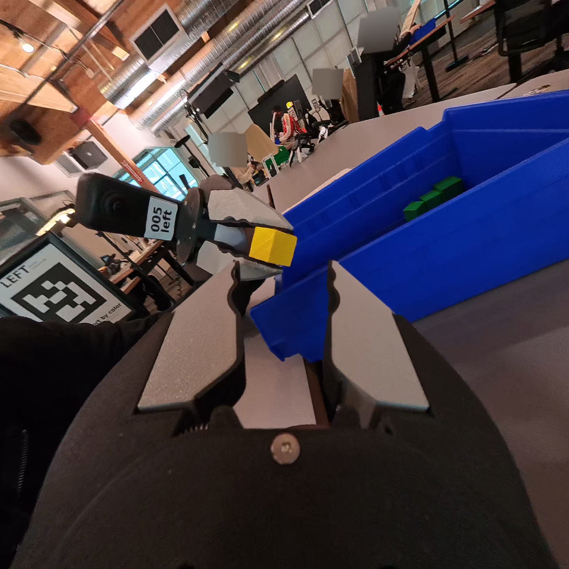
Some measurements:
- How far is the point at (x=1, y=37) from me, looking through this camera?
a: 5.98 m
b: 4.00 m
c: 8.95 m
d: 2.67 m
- d: 2.67 m
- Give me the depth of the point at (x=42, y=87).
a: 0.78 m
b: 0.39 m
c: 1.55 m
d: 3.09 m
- d: 3.09 m
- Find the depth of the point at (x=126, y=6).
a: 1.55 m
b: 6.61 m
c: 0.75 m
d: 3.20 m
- d: 3.20 m
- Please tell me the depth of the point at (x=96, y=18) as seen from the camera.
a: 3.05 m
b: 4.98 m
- a: 3.05 m
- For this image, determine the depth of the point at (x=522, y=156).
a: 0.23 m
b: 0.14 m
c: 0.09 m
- a: 0.23 m
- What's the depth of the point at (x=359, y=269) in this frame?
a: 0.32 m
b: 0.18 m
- b: 0.18 m
